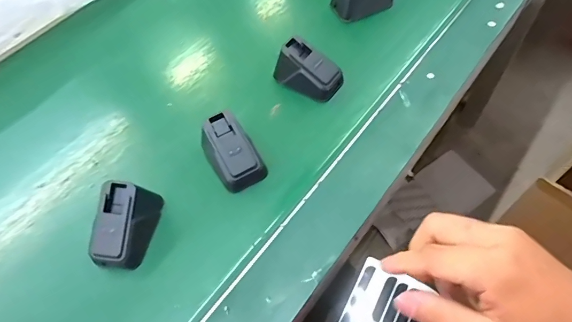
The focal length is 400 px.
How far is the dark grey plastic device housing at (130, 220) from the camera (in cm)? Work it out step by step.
Endpoints: (131, 182), (112, 267)
Real size ≈ 7.1 cm
Size in the image = √((131 − 112)² + (267 − 182)²) = 87 px
Depth = focal length × real size ÷ size in the image = 400 × 7.1 ÷ 87 = 32.6 cm
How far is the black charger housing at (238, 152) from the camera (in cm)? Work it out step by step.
Endpoints: (211, 116), (250, 186)
Real size ≈ 7.2 cm
Size in the image = √((250 − 211)² + (186 − 116)²) = 80 px
Depth = focal length × real size ÷ size in the image = 400 × 7.2 ÷ 80 = 36.0 cm
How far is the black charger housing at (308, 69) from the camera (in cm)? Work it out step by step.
Endpoints: (281, 48), (338, 89)
Real size ≈ 7.3 cm
Size in the image = √((338 − 281)² + (89 − 48)²) = 70 px
Depth = focal length × real size ÷ size in the image = 400 × 7.3 ÷ 70 = 41.7 cm
